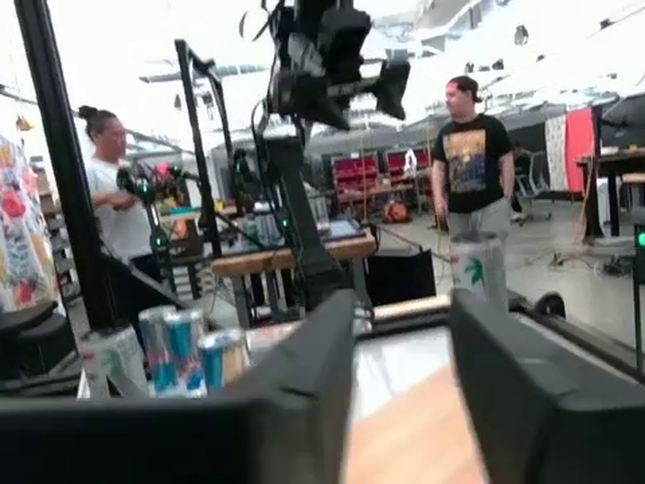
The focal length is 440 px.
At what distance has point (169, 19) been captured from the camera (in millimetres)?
4388

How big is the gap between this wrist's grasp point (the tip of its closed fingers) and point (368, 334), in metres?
0.681

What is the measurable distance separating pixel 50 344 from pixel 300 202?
278.3cm

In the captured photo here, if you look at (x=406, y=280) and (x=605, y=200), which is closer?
(x=406, y=280)

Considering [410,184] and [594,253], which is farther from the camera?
[410,184]

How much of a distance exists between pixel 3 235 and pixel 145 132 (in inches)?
61.33

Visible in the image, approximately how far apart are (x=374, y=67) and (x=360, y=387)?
0.418m

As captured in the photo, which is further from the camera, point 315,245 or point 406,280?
point 406,280

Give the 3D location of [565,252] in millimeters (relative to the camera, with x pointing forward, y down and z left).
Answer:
(4150, 99, -2398)

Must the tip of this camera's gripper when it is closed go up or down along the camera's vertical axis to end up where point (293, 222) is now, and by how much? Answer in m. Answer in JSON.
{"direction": "up", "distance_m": 0.053}

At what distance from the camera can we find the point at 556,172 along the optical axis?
417.5cm

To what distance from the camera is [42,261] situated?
3.896m

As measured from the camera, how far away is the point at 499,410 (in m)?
0.082

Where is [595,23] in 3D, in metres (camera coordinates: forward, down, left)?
(4.105, -2.165, -2.702)

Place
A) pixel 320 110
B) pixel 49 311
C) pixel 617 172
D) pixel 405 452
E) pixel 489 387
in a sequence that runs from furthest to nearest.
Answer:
pixel 617 172
pixel 49 311
pixel 320 110
pixel 405 452
pixel 489 387

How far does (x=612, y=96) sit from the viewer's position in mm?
4128

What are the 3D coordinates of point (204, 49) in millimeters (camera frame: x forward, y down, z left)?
(4582, -1955, 1181)

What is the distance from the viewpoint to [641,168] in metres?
3.413

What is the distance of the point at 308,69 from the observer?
1.698ft

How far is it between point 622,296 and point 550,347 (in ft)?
11.589

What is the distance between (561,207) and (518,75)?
5.237ft

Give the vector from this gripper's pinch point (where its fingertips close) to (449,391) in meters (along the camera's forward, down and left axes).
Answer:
(0.335, 0.135, -0.110)

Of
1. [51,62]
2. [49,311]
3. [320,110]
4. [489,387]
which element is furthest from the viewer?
[49,311]

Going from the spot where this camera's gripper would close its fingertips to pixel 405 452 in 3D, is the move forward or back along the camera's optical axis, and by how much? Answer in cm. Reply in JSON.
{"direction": "forward", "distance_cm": 24.8}

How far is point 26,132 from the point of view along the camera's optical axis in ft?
13.172

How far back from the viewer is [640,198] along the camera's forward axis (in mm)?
3452
